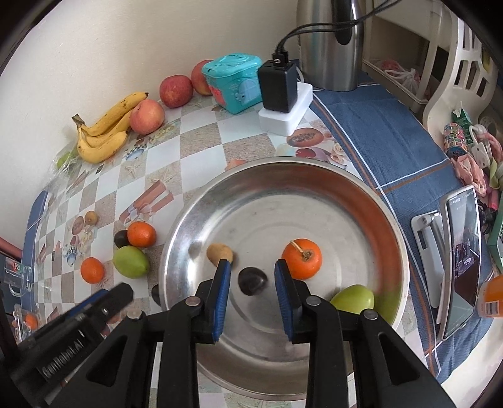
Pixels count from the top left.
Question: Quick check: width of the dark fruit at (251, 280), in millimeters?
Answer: Around 27 millimeters across.

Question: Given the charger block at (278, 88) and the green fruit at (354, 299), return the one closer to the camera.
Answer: Looks like the green fruit.

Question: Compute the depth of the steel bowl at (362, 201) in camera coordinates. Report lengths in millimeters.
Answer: 168 millimeters or so.

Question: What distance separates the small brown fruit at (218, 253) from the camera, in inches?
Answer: The small brown fruit at (218, 253) sits about 7.2 inches away.

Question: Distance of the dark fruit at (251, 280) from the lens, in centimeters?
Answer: It's 16.4 centimeters away.

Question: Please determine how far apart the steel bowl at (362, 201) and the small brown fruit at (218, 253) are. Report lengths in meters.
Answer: The distance is about 0.151 meters.

